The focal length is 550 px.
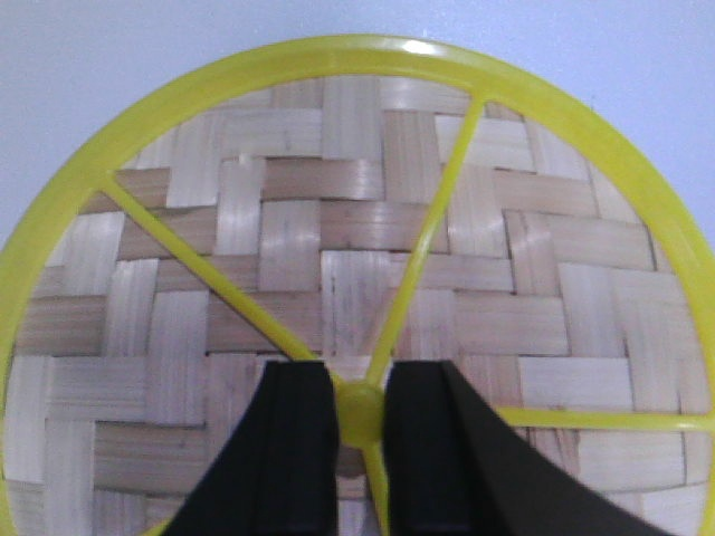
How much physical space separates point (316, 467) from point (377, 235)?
3.92 inches

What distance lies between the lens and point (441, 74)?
0.19 m

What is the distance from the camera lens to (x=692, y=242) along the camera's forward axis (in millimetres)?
190

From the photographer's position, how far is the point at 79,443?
0.15 meters

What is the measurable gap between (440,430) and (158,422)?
93mm

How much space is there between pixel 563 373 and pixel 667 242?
62mm

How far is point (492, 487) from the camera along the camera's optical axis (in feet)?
0.25

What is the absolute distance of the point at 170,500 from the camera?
0.15 metres

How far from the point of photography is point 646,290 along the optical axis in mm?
184

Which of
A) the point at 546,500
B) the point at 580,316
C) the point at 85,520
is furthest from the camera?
the point at 580,316

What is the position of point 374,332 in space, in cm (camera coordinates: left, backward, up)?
(-0.6, -16.8, -2.4)

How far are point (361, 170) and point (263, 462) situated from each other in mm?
114

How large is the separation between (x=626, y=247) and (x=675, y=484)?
0.07 meters

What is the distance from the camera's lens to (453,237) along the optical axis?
0.18 meters

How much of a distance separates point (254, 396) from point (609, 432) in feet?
0.39

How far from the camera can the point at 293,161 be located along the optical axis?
18.2 centimetres

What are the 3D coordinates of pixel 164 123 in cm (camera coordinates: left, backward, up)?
(6.4, -18.7, 4.4)

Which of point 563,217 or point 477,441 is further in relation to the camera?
point 563,217

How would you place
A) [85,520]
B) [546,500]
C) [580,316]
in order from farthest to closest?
[580,316]
[85,520]
[546,500]

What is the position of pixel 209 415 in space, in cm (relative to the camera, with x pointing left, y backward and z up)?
(4.1, -15.7, -4.6)

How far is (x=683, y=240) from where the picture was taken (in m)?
0.19

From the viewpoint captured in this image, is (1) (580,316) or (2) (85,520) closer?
(2) (85,520)
